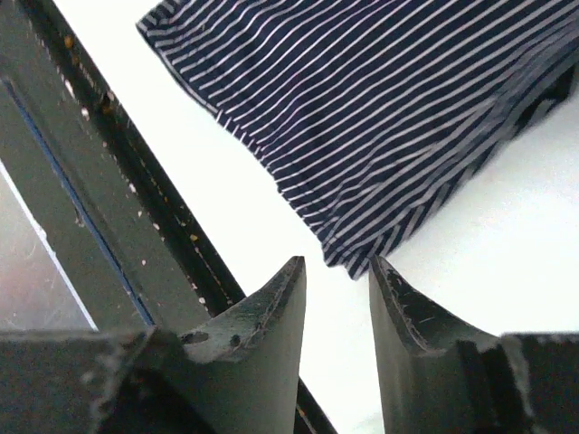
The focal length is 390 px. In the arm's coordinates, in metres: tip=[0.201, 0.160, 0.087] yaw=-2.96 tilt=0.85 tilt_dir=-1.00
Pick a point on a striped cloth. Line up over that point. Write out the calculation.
Striped cloth: pixel (371, 92)
Where the gripper would land: (388, 236)
Offset right in the picture ≈ -0.011 m
Offset up in the picture ≈ 0.077 m
Picture right, in the arm's axes = (cos(yaw), sin(yaw)) = (cos(-2.96), sin(-2.96)) = (-0.984, -0.181)
Picture up, in the arm's axes = (-sin(yaw), cos(yaw)) = (0.181, -0.984)
Move = offset right × picture right + offset up × picture up = -0.011 × (-0.984, -0.181) + 0.077 × (0.181, -0.984) = (0.025, -0.074) m
New position = tip + move = (0.201, 0.160) + (0.025, -0.074) = (0.226, 0.086) m
Distance to move = √(0.025² + (-0.074)²) = 0.078 m
Lined up already (within 0.02 m)? 0.078 ≥ 0.02, so no
